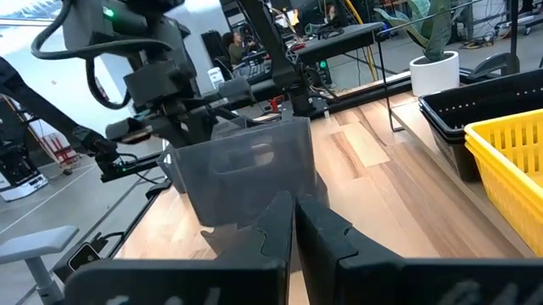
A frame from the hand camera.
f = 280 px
* **forward reach from the fingertips to the yellow basket located at [504, 139]:** 12 centimetres
* **the yellow basket located at [504, 139] left or right of hand:** right
